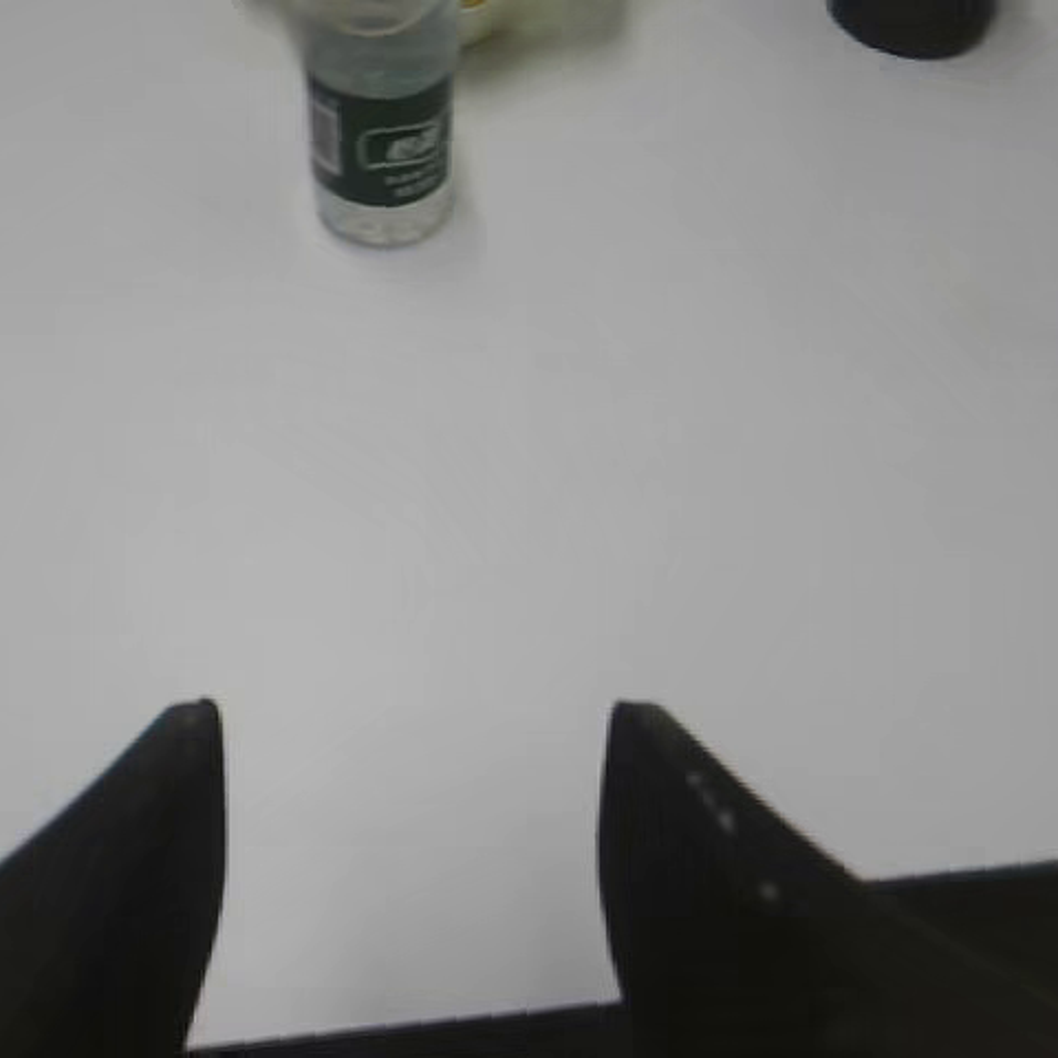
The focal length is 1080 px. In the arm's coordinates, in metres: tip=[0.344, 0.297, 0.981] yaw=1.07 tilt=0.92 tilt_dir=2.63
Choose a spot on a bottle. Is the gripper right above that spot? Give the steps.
Bottle: pixel (380, 133)
Where the gripper would land: (375, 1023)
Offset right in the picture ≈ -0.005 m
Offset up in the picture ≈ 0.292 m
Picture right, in the arm's axes = (cos(yaw), sin(yaw)) = (cos(1.07), sin(1.07)) = (0.480, 0.877)
Picture up, in the arm's axes = (-sin(yaw), cos(yaw)) = (-0.877, 0.480)
Move = offset right × picture right + offset up × picture up = -0.005 × (0.480, 0.877) + 0.292 × (-0.877, 0.480) = (-0.258, 0.136) m
Goal = tip + move = (0.344, 0.297) + (-0.258, 0.136) = (0.086, 0.433) m
Length of the move = √((-0.258)² + 0.136²) = 0.292 m
Lined up (within 0.02 m)? 0.292 ≥ 0.02, so no
